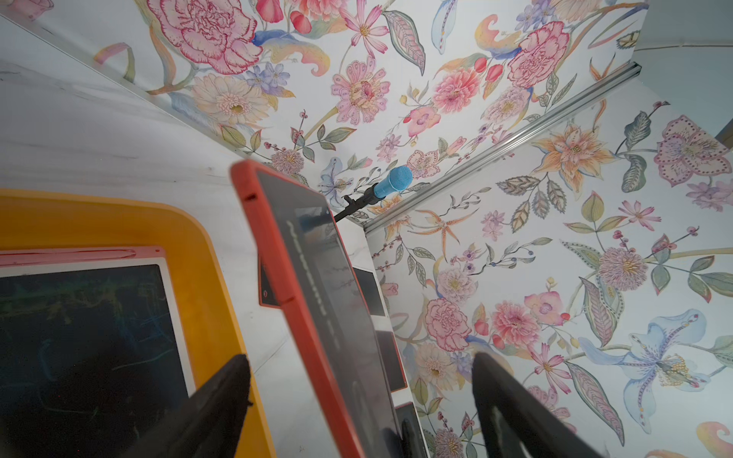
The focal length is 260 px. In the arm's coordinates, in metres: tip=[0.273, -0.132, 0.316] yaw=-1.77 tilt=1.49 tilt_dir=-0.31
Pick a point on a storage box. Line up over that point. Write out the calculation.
Storage box: at (206, 278)
Where the gripper would land: below the picture
Error right in the picture ≈ -0.004 m
Error up in the picture ≈ 0.175 m
Picture right, in the arm's axes = (cos(yaw), sin(yaw)) = (cos(-1.77), sin(-1.77)) = (-0.198, -0.980)
Picture up, in the arm's axes = (-sin(yaw), cos(yaw)) = (0.980, -0.198)
Move = error right × picture right + error up × picture up = -0.004 × (-0.198, -0.980) + 0.175 × (0.980, -0.198) = (0.172, -0.031) m
New position = tip + move = (0.273, -0.132) + (0.172, -0.031) = (0.445, -0.163) m
Length of the move = √(0.172² + (-0.031)²) = 0.175 m
Lined up to begin with (within 0.02 m)? 0.175 ≥ 0.02, so no
